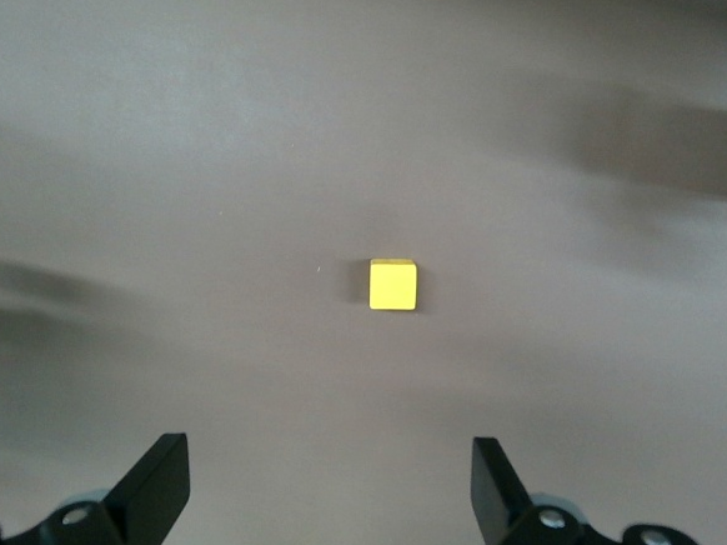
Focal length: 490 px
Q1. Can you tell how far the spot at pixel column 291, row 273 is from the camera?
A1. The image puts the spot at pixel column 291, row 273 at a depth of 57.2 cm.

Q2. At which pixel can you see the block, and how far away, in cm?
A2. column 395, row 284, 51.9 cm

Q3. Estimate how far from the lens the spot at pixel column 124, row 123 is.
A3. In camera coordinates, the spot at pixel column 124, row 123 has a depth of 55.3 cm.

